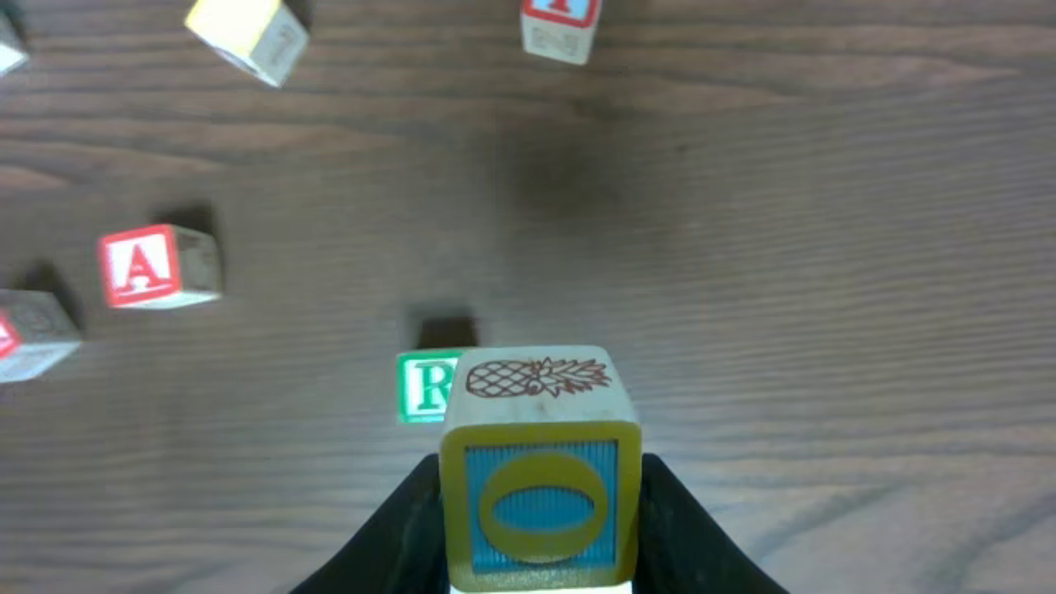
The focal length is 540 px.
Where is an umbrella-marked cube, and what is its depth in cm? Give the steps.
Location: (551, 33)
Edge pixels: (522, 32), (594, 32)
Size in the image = 594 - 522 = 72 px
True size ≈ 3.2 cm
Depth = focal length · true size / size in the image = 540 · 3.2 / 72 = 24.0 cm
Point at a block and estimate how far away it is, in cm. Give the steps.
Location: (540, 446)
Edge pixels: (441, 469), (641, 469)
Size in the image = 641 - 441 = 200 px
True size ≈ 3.0 cm
Depth = focal length · true size / size in the image = 540 · 3.0 / 200 = 8.1 cm
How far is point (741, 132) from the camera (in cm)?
24.7
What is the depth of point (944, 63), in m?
0.247
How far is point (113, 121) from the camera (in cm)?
25.2
